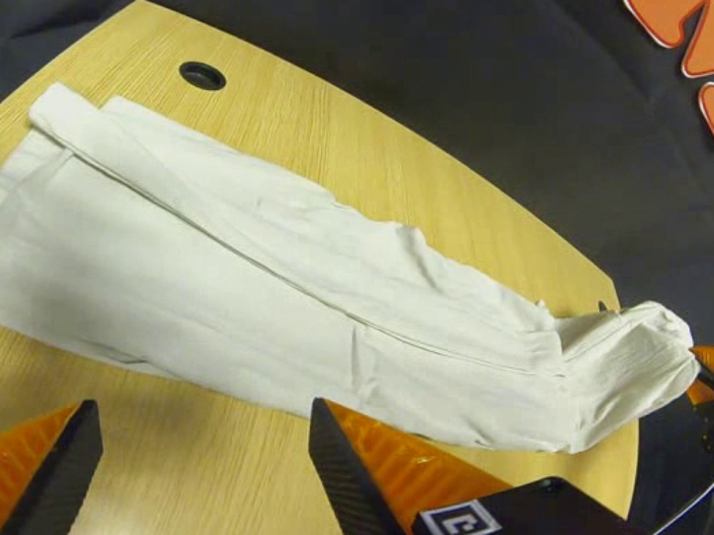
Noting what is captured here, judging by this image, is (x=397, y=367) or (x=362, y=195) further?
(x=362, y=195)

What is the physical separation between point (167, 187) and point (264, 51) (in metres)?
0.354

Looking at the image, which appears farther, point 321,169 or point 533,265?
point 533,265

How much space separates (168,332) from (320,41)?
464 mm

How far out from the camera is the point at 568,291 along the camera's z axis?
72.5cm

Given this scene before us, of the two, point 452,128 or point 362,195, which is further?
point 452,128

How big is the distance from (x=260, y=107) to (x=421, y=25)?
9.67 inches

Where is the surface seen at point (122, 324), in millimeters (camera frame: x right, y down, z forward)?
(-132, 40, 223)

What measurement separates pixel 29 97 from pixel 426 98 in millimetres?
506

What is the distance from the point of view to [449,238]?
0.529 metres

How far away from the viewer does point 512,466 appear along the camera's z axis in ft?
1.259

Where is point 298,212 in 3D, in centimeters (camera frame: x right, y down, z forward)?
(-5.0, -5.4, 37.1)

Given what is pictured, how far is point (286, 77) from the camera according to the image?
51.1 centimetres

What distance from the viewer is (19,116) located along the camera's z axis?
235 mm

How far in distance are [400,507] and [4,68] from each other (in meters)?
0.574

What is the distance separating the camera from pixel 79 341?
0.655ft

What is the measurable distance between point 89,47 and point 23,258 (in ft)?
0.971

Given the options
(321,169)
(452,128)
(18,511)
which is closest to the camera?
(18,511)

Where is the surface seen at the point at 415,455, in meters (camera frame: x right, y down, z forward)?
(0.021, 0.061, 0.116)

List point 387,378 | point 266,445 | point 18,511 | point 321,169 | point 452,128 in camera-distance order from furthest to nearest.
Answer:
point 452,128
point 321,169
point 387,378
point 266,445
point 18,511

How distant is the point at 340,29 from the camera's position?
1.585ft

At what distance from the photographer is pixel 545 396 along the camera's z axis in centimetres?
47.6

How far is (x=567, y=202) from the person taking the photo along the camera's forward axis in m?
0.765
